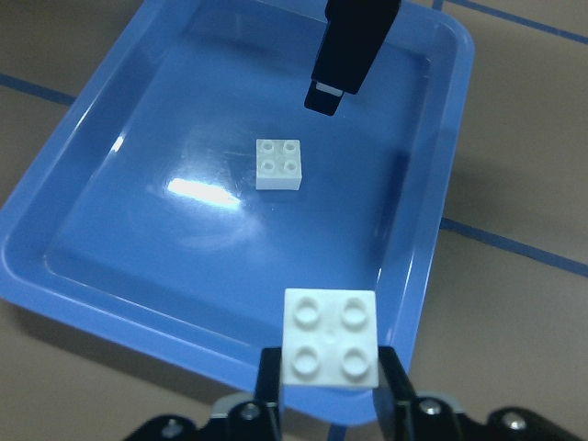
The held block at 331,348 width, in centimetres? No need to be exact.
3 centimetres
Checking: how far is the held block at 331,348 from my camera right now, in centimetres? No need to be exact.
14 centimetres
